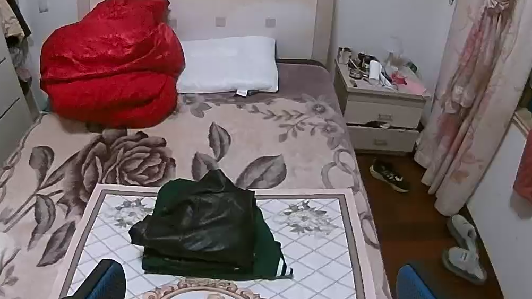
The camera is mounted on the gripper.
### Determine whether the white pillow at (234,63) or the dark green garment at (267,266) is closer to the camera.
the dark green garment

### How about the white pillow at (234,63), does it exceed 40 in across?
no

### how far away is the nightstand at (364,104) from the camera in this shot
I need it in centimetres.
164.1 cm

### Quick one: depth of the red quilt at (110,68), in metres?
1.160 m

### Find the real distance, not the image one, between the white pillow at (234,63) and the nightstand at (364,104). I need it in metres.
0.703 m

